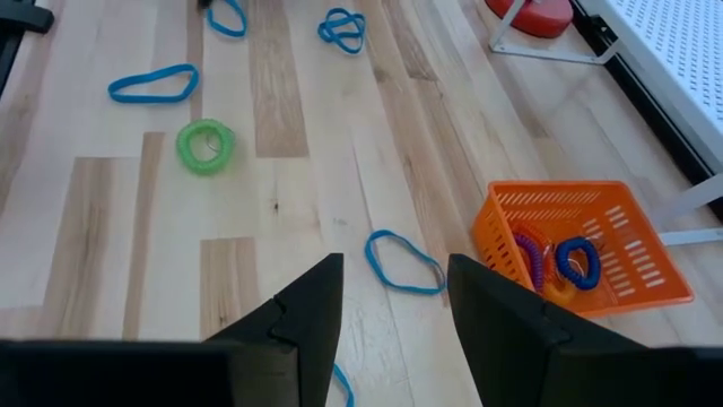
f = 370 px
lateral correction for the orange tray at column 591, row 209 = Right.
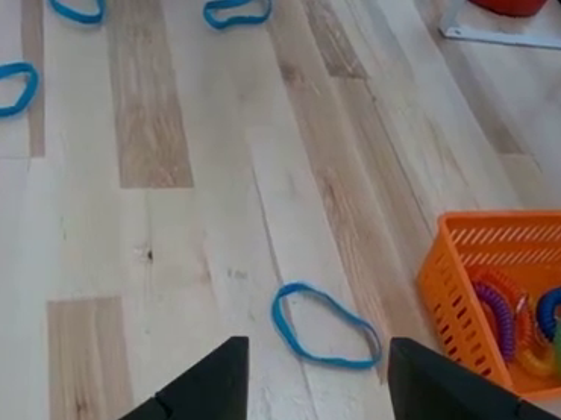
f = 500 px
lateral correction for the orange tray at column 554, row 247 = Right.
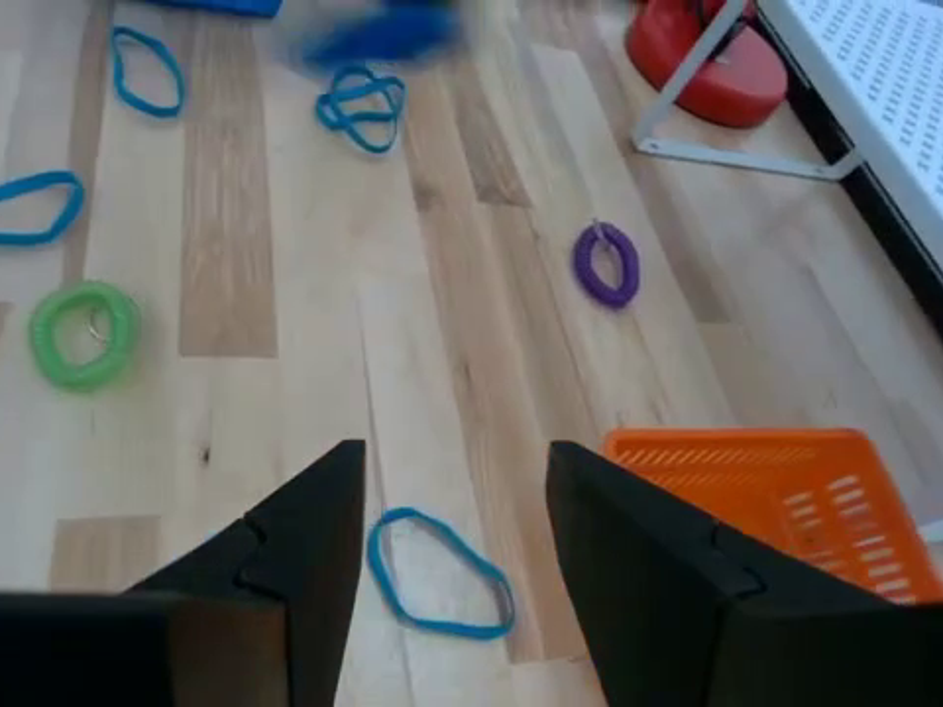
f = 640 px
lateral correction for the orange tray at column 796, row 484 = Right.
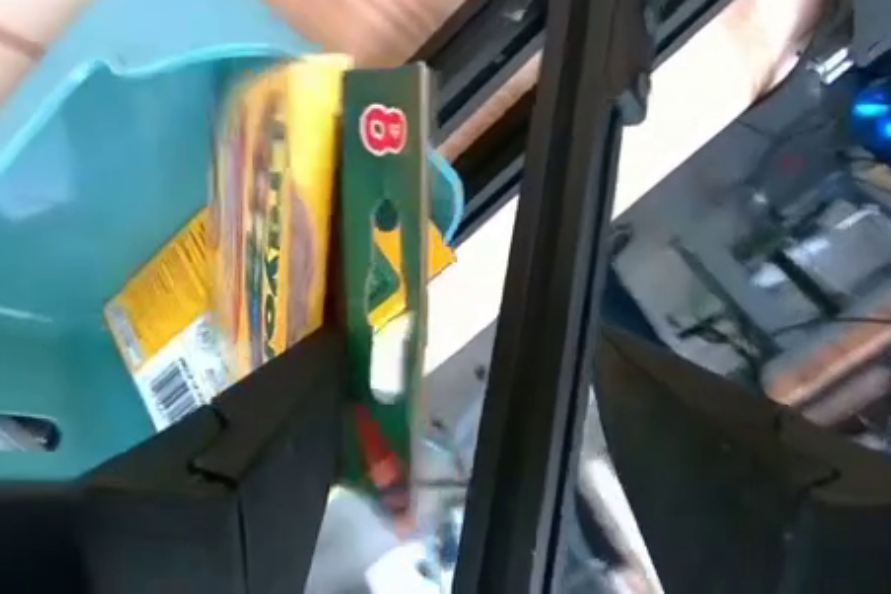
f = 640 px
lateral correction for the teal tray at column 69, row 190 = Left.
